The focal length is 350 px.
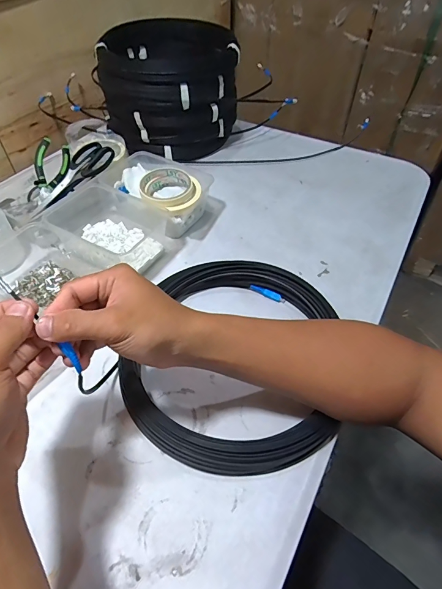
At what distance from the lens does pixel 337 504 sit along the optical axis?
0.947 m

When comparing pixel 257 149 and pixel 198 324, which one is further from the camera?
pixel 257 149

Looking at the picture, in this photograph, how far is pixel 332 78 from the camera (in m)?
1.212

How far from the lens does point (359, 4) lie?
103.6 cm

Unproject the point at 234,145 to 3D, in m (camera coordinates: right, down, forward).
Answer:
(0.030, -0.341, 0.814)

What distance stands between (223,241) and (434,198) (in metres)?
1.067

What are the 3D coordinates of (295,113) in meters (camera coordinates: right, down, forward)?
(0.291, -0.710, 1.397)

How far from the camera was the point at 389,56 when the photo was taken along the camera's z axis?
1.069 m

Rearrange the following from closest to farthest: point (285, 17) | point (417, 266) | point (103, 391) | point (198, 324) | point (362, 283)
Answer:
point (198, 324) < point (103, 391) < point (362, 283) < point (285, 17) < point (417, 266)

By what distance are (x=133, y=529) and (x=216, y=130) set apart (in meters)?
0.700

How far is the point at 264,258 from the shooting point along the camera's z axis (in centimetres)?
57.7

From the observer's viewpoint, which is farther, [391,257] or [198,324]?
[391,257]

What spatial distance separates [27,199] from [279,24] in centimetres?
107.5

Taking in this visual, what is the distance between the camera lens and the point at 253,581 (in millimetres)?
304

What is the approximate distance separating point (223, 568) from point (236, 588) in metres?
0.018

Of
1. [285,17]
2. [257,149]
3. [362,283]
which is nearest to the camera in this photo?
[362,283]

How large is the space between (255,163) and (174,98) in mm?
217

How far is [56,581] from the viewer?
0.996 feet

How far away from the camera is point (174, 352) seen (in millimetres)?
295

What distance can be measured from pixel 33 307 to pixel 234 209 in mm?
461

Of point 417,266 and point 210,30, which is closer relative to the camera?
point 210,30

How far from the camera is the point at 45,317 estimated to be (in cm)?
26.5

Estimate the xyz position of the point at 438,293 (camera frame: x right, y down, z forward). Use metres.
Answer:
(0.903, -0.004, 1.476)
